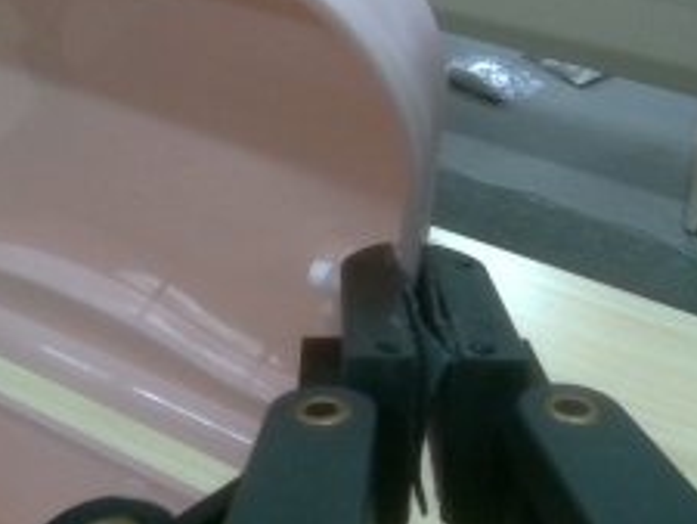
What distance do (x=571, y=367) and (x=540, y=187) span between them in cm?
133.3

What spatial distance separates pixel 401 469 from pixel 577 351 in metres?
0.37

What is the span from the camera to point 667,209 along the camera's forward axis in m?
1.63

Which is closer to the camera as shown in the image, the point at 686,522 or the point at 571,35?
the point at 686,522

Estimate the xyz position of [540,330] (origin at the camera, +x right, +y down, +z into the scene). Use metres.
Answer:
(0.123, 0.044, 0.434)

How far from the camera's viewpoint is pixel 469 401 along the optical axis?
0.250 ft

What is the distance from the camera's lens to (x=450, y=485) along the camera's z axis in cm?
7.8

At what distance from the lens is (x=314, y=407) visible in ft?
0.23

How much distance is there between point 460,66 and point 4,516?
6.590 feet

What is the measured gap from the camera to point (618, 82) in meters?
2.15

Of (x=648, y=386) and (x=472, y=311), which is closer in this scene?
(x=472, y=311)

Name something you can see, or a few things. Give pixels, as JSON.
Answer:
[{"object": "lid", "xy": [75, 116]}]

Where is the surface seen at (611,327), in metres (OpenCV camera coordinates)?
(0.172, 0.042, 0.441)

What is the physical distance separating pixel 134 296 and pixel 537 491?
15.3 centimetres

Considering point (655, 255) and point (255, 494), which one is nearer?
point (255, 494)

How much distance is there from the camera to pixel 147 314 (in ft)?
0.63

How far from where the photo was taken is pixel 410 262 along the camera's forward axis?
10.2 cm

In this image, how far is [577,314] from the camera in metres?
0.45
